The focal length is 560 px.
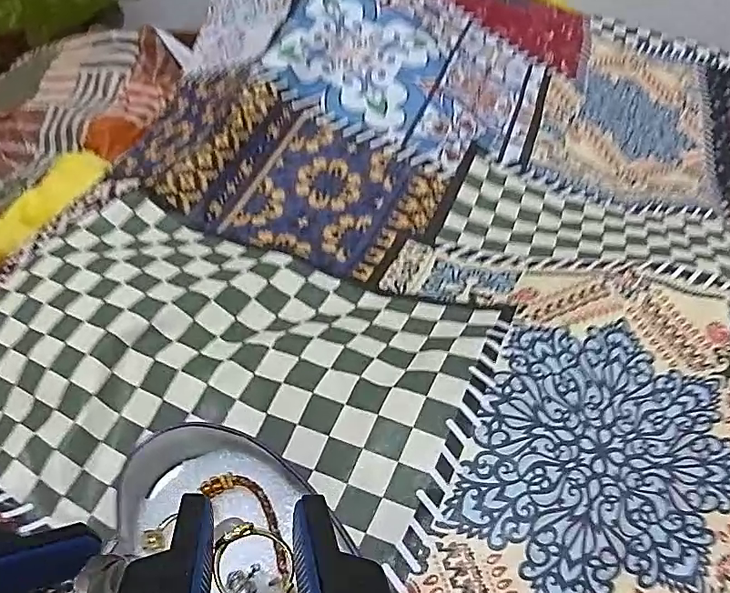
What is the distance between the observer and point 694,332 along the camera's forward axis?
250 millimetres

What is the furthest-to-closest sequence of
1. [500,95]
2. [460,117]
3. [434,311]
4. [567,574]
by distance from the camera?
[500,95] → [460,117] → [434,311] → [567,574]

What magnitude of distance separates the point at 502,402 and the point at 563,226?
0.586ft

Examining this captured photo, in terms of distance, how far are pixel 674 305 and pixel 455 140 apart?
0.197 meters

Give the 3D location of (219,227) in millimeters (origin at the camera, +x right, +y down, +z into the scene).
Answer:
(-87, -43, 335)

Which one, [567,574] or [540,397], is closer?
[567,574]

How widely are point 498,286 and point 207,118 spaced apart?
0.236 m

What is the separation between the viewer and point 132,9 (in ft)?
4.722

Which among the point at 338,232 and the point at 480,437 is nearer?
the point at 480,437

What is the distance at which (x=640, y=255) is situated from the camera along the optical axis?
30.9 cm

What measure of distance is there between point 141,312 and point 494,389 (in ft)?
0.541

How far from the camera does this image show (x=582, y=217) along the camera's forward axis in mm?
367

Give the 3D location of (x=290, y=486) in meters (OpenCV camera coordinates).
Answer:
(-0.024, 0.065, 0.184)

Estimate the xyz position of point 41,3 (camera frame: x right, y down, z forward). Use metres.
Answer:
(-0.766, -0.798, 1.134)

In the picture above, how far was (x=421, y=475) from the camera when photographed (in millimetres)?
206

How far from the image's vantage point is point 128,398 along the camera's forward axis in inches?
9.12

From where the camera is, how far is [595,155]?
432 millimetres

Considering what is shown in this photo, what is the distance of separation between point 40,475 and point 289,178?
9.38 inches

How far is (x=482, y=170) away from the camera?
39.4cm

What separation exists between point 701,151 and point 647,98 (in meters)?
0.079

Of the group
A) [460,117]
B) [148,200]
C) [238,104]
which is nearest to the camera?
[148,200]

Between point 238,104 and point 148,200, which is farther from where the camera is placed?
point 238,104

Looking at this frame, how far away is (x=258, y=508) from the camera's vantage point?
0.183 m
